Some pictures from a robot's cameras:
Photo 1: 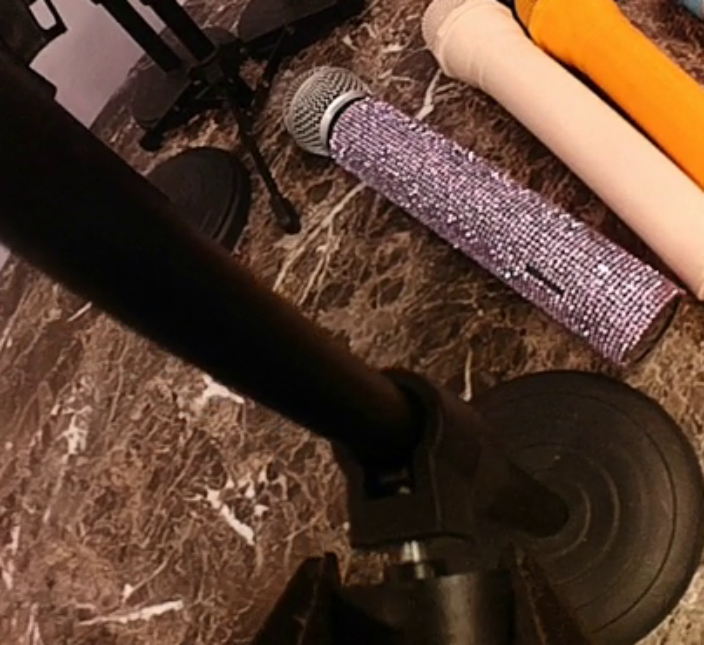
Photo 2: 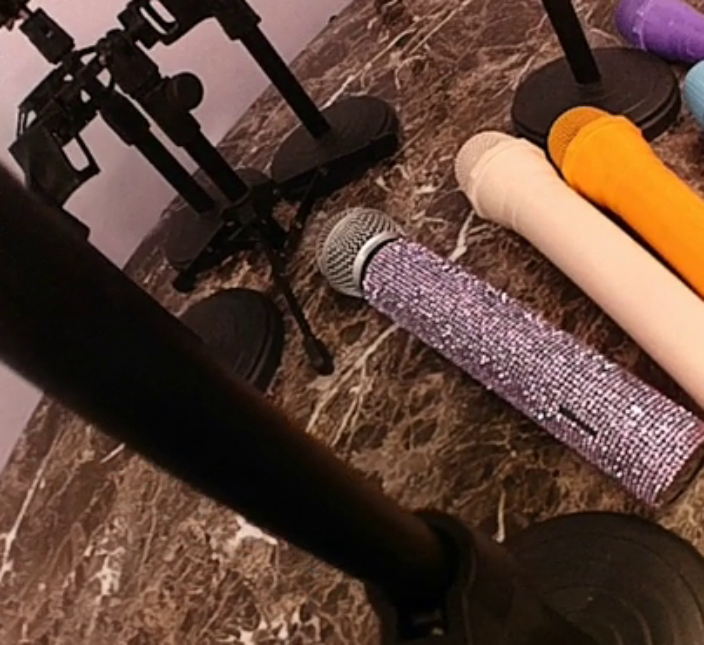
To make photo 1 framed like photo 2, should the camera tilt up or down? up
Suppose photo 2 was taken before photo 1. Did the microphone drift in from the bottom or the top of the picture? the bottom
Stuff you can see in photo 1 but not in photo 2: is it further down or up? down
